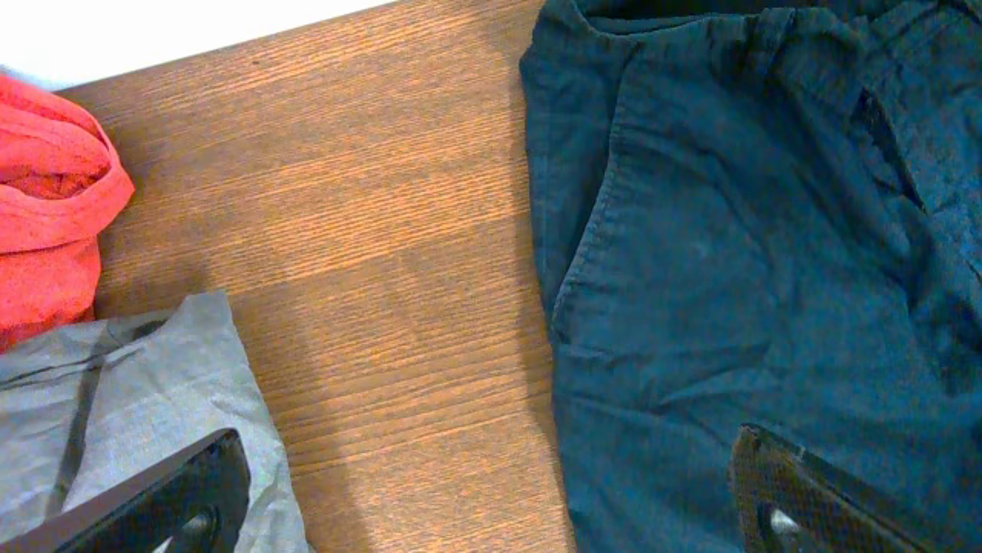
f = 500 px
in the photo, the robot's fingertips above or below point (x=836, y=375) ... below
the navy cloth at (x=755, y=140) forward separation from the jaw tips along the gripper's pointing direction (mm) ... 216
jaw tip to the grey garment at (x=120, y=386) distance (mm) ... 214
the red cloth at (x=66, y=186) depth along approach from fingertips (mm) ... 187
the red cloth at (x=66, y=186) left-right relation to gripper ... left
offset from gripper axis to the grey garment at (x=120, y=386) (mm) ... left 169 and down 72
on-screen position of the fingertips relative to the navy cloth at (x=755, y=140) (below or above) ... below
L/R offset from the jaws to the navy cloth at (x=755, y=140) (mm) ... right 150
